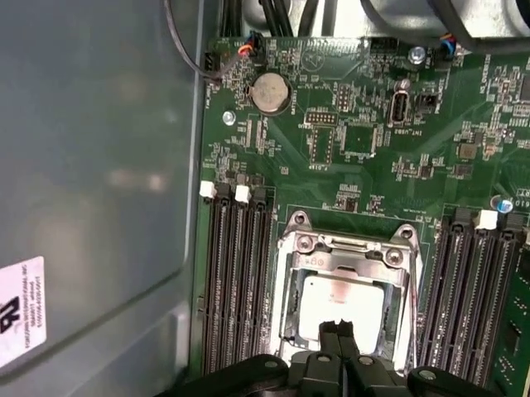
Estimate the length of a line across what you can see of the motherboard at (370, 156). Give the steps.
True span: about 16.1 cm
Opposite edges: (361, 349), (377, 38)
Apparent span = sqrt((377 - 361)^2 + (349 - 38)^2) = 311 px
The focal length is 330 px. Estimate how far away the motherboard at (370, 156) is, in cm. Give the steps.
Depth = focal length * true span / apparent span = 330 * 16.1 / 311 = 17.1 cm
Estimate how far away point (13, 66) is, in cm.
8.8
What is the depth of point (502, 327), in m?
0.16
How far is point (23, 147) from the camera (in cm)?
9.3
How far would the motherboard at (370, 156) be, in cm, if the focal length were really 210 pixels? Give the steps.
Depth = focal length * true span / apparent span = 210 * 16.1 / 311 = 10.9 cm
